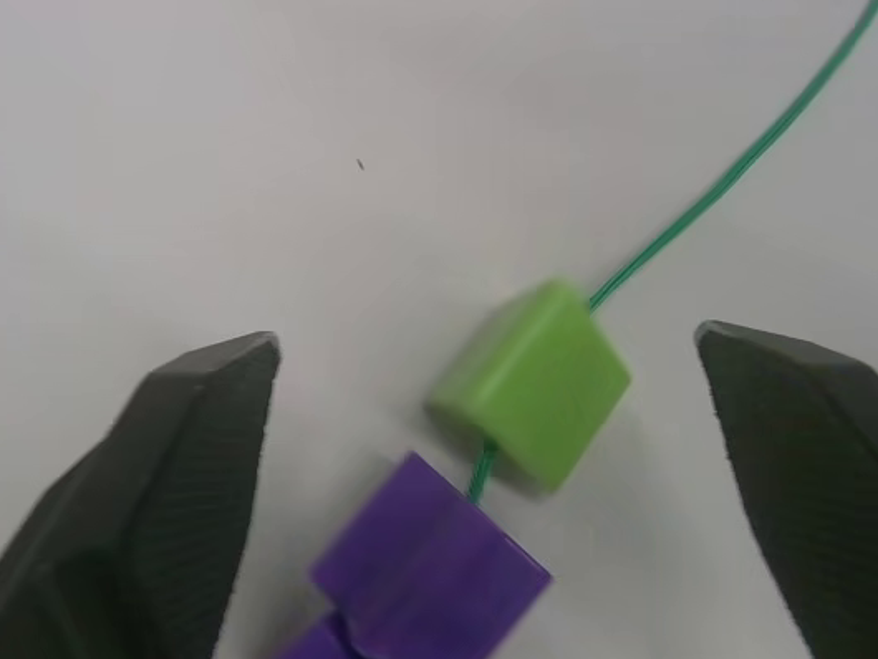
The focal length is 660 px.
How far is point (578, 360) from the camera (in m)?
0.121
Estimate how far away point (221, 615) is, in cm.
7.6
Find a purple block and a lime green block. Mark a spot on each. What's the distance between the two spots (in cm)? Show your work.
Purple block: pixel (428, 585), depth ≈ 10.2 cm
Lime green block: pixel (539, 378), depth ≈ 11.8 cm
Gap across the image ≈ 3.6 cm
Depth gap = 11.8 − 10.2 = 1.6 cm
Straight-line distance = √(gap across the image² + depth gap²) = √(3.6² + 1.6²) = 3.9 cm
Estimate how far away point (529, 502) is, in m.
0.128
